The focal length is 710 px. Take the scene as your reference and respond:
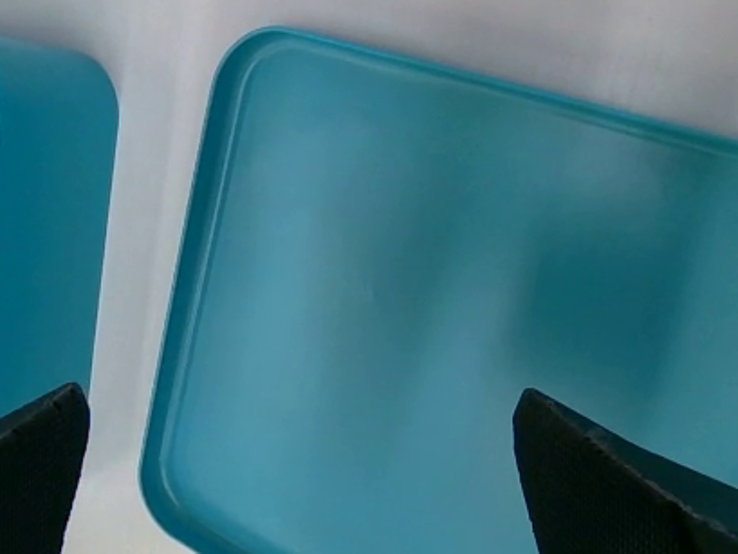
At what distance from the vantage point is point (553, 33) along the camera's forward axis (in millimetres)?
194

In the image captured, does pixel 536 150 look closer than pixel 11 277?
Yes

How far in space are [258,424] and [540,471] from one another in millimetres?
132

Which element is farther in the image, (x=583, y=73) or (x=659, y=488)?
(x=583, y=73)

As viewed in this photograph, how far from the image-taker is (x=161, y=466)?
264 millimetres

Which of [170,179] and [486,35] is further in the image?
[170,179]

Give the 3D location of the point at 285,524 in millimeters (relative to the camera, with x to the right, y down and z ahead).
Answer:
(-30, 89, 248)

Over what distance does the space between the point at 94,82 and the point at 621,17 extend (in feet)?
0.550

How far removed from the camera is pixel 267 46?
223 mm

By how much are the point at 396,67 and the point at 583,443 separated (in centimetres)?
13.1

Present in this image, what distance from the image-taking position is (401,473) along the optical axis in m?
0.227

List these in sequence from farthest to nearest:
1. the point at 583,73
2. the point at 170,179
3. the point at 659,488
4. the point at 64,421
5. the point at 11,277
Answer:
the point at 170,179, the point at 11,277, the point at 583,73, the point at 64,421, the point at 659,488

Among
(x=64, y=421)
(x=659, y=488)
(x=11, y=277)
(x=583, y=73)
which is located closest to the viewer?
(x=659, y=488)

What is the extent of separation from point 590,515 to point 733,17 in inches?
5.11

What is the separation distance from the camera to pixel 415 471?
0.225 m

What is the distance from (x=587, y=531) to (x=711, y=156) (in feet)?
0.363

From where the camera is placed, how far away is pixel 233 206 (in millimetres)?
237

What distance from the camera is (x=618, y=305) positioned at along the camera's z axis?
0.196m

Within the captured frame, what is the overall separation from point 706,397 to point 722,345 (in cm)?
1.5

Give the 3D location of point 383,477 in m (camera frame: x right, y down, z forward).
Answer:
(0.005, 0.066, 0.230)

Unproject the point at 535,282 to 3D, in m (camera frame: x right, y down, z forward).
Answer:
(0.046, 0.002, 0.203)

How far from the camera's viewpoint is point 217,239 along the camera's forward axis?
24.1 cm

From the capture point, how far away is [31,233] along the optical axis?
0.225 m
